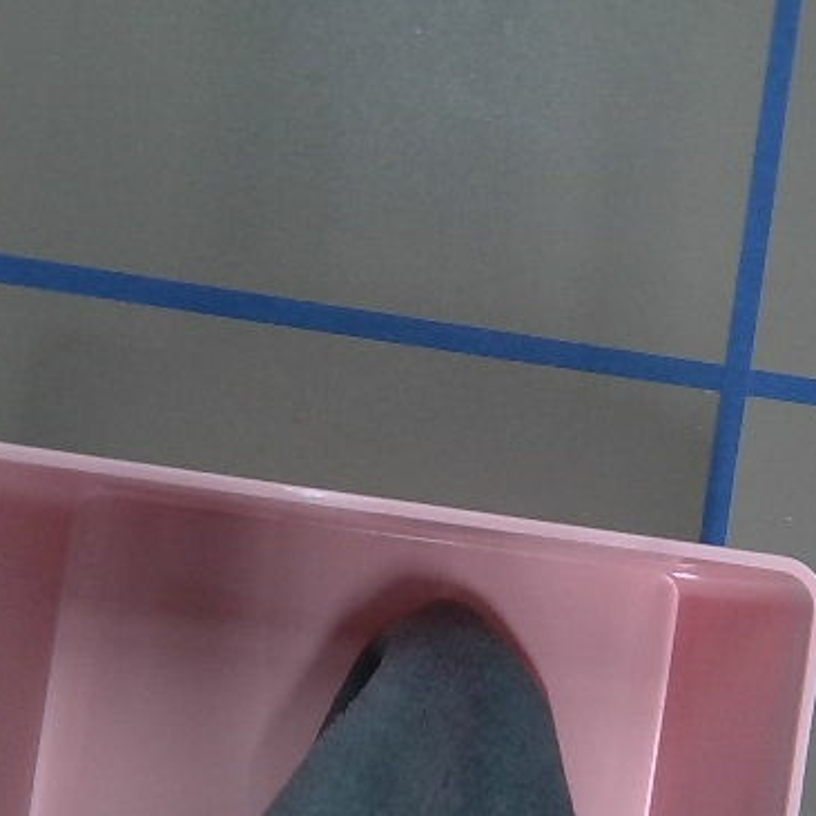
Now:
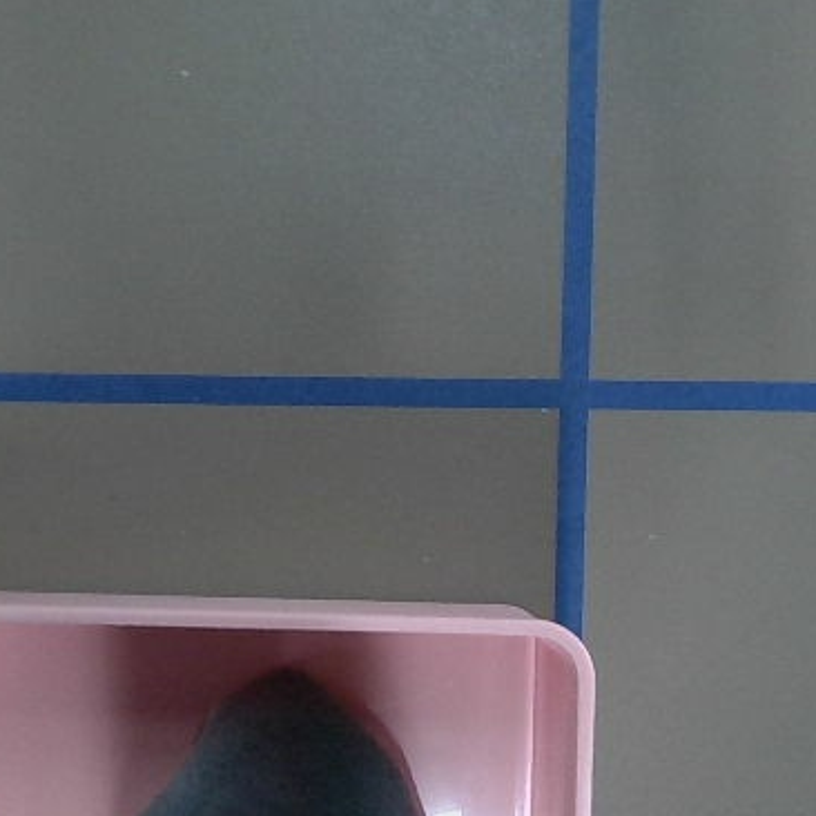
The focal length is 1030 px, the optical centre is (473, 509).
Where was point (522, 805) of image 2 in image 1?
[649, 756]
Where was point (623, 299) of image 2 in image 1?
[786, 301]
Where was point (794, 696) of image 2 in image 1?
out of view
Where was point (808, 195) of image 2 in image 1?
out of view
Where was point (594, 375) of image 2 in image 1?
[756, 366]
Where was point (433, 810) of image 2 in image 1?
[567, 751]
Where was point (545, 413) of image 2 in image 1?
[705, 394]
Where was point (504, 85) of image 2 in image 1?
[706, 94]
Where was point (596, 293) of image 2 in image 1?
[764, 291]
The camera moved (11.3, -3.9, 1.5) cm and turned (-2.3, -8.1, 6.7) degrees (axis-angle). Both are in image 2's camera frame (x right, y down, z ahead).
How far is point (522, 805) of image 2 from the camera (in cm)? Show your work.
Same point in image 1: (649, 756)
Lens distortion: small
Corrected for the turn = (649, 756) rotated by (2.3, 8.1, -6.7) degrees = (828, 690)
Shift in x = 828 - 522 = 306 px
Pixels from centre = 828 - 473 = 355 px
Depth = (focal length · move right - pixels from centre · move ahead) / shift = (1030 · 11.3 - 355 · 1.5) / 306 = (11639 - 532.5) / 306 = 11106.5 / 306 = 36.3 cm
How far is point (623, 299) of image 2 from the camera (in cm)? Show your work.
Same point in image 1: (786, 301)
Lens distortion: small
Corrected for the turn = (786, 301) rotated by (2.3, 8.1, -6.7) degrees = (926, 199)
Shift in x = 926 - 623 = 303 px
Pixels from centre = 926 - 473 = 453 px
Depth = (focal length · move right - pixels from centre · move ahead) / shift = (1030 · 11.3 - 453 · 1.5) / 303 = (11639 - 679.5) / 303 = 10959.5 / 303 = 36.2 cm
